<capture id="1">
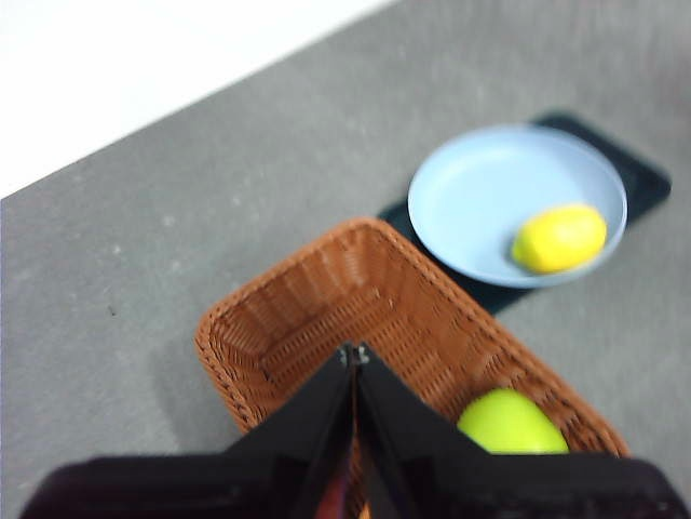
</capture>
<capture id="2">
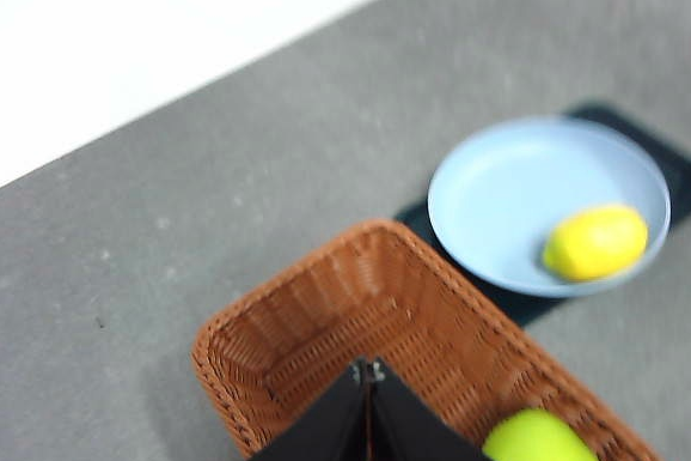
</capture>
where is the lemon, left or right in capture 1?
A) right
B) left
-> A
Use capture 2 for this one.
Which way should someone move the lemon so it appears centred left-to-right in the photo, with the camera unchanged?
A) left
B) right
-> A
